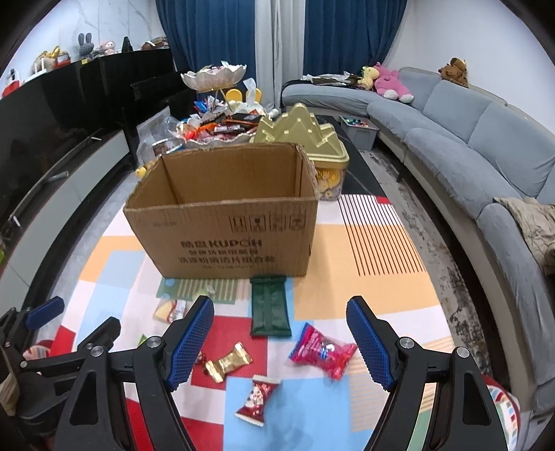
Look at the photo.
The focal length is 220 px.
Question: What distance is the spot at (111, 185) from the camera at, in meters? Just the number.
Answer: 1.353

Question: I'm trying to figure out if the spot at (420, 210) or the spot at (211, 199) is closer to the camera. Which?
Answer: spot at (211, 199)

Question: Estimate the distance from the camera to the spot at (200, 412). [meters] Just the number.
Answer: 0.175

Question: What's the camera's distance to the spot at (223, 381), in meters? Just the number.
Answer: 0.209

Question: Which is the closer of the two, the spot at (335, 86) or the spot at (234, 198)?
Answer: spot at (234, 198)

